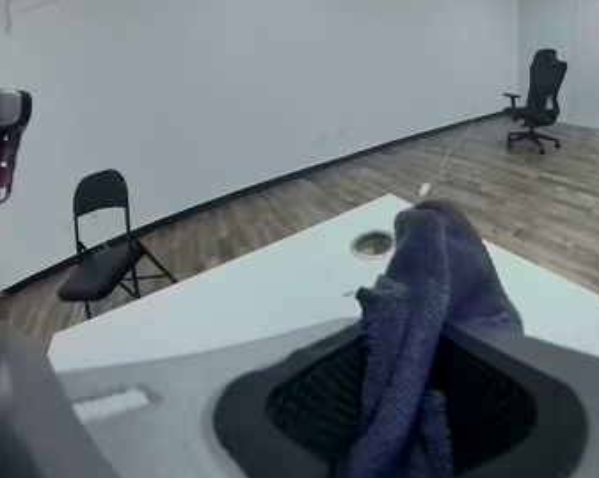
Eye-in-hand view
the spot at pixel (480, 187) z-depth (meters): 1.72
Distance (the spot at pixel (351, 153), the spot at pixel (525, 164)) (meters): 1.86
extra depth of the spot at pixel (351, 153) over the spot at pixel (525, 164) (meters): 1.11
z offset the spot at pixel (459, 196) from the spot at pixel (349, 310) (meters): 1.42
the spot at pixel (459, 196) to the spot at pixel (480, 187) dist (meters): 0.23
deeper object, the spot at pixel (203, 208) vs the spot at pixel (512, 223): spot at pixel (203, 208)
